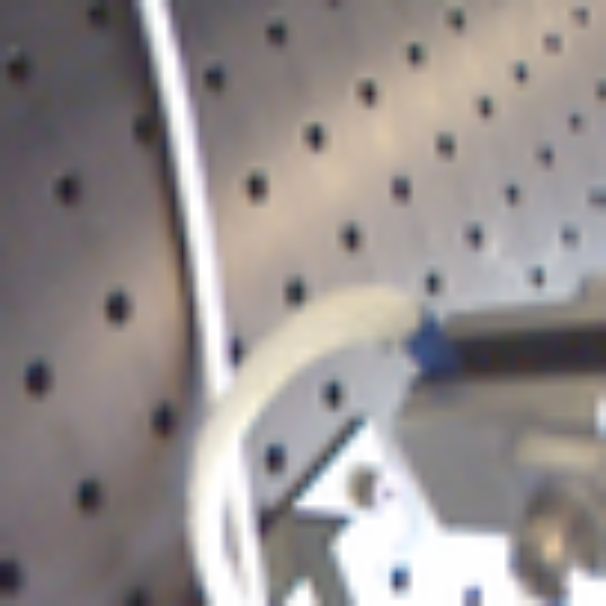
I'm trying to figure out if the spot at <565, 262> or the spot at <387, 40> is closer to the camera. Which?
The spot at <387, 40>.
I'm trying to figure out if the spot at <565, 200> or the spot at <289, 200> is closer to the camera. Which?
The spot at <289, 200>.
I'm trying to figure out if the spot at <4, 494> or the spot at <405, 512> is closer to the camera. Which?
The spot at <4, 494>.
Along the viewing direction, how far away is the spot at <236, 485>?
Approximately 21.7 centimetres.
